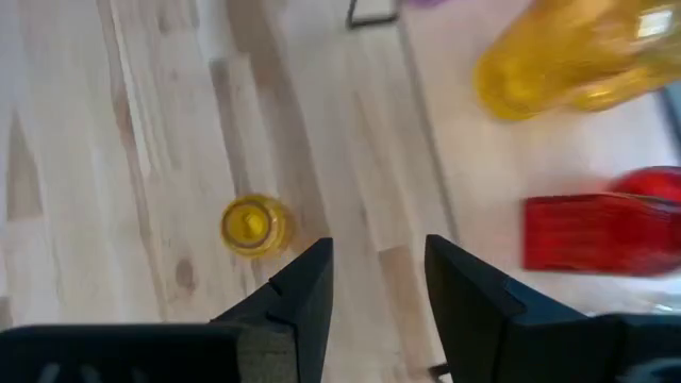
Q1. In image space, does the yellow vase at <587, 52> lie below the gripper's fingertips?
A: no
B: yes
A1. A: no

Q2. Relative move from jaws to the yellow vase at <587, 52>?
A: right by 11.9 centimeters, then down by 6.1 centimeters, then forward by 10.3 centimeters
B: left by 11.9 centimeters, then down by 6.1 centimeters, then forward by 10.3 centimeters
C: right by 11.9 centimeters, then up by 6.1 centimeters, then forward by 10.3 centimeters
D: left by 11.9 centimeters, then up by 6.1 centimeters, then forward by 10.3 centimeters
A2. C: right by 11.9 centimeters, then up by 6.1 centimeters, then forward by 10.3 centimeters

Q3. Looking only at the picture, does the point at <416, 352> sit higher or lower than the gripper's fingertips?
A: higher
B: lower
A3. B: lower

